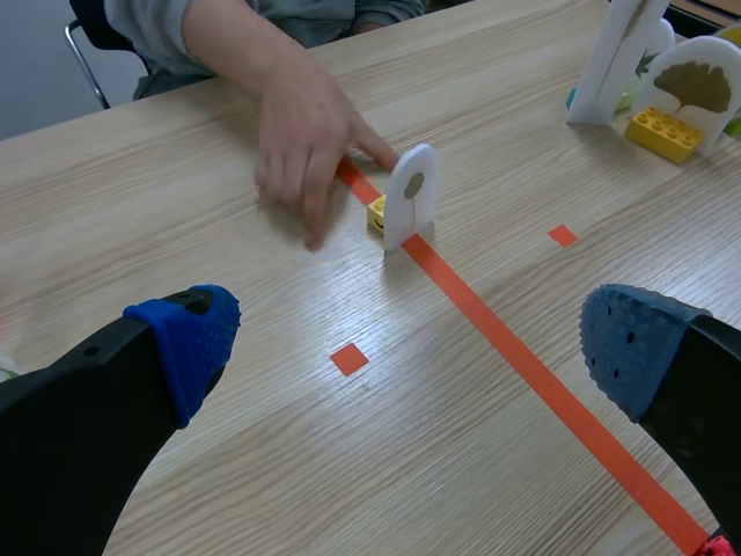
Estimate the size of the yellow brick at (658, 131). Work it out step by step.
Real size ≈ 6.4 cm
Edge pixels: (632, 118), (694, 149)
Apparent size = sqrt((694 - 632)^2 + (149 - 118)^2) = 69 px
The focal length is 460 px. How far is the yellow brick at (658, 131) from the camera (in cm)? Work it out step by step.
Distance from the camera = focal length * real size / apparent size = 460 * 6.4 / 69 = 42.7 cm
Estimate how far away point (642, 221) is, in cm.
39.7
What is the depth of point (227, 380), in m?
0.302
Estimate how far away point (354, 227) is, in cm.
38.3
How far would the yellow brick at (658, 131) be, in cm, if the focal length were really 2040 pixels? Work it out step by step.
Distance from the camera = focal length * real size / apparent size = 2040 * 6.4 / 69 = 189.2 cm
